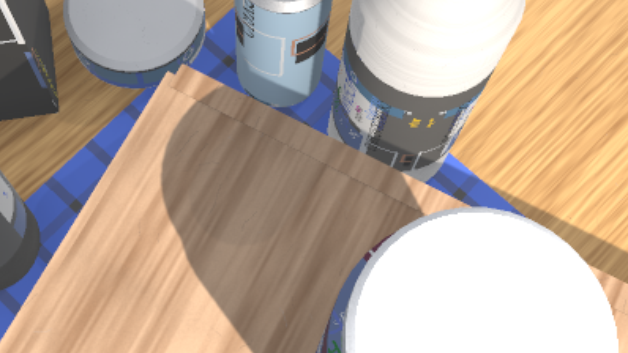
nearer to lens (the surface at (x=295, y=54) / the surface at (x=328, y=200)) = the surface at (x=328, y=200)
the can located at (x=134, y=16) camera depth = 602 mm
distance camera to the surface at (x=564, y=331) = 239 mm
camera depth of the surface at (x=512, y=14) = 435 mm
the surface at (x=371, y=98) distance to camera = 497 mm
